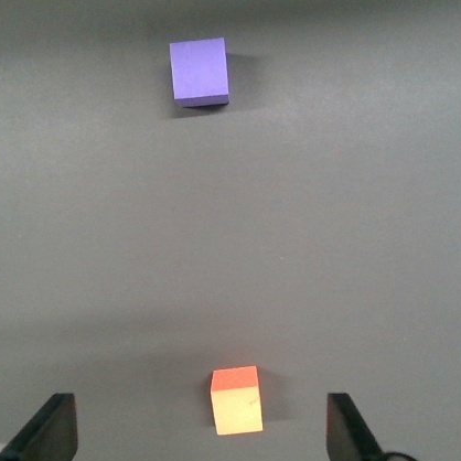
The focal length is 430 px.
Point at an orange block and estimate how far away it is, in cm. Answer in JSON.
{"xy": [236, 400], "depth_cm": 54.0}
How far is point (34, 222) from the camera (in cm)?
56.9
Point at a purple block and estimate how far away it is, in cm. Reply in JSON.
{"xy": [200, 71], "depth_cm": 47.1}
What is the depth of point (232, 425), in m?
0.547
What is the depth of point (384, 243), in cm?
55.2
